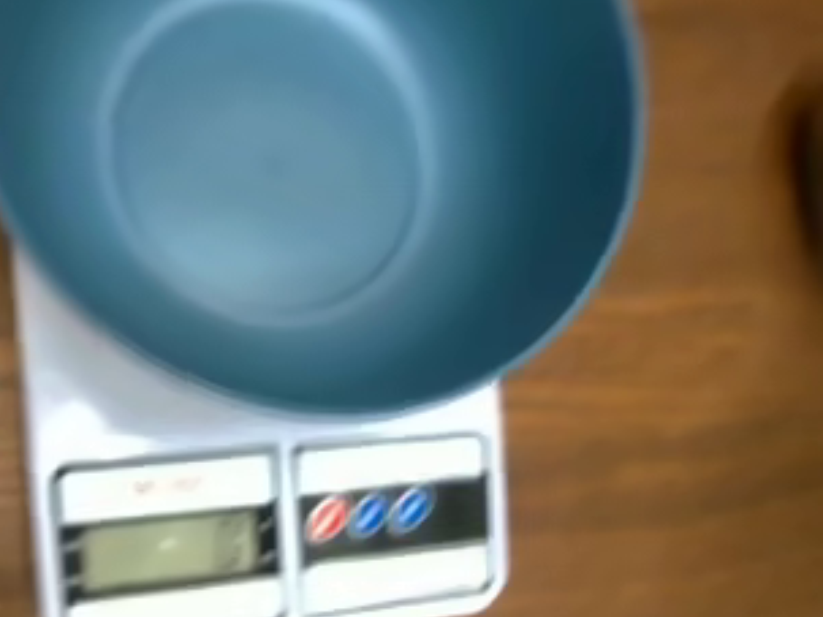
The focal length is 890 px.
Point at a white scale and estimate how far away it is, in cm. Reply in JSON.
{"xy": [248, 525], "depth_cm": 27.6}
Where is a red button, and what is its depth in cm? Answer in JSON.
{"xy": [327, 520], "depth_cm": 28.3}
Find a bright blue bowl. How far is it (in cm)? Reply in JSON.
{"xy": [308, 142], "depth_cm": 26.7}
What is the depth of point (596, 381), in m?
0.34
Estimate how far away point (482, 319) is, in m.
0.24
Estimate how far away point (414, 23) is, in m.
0.27
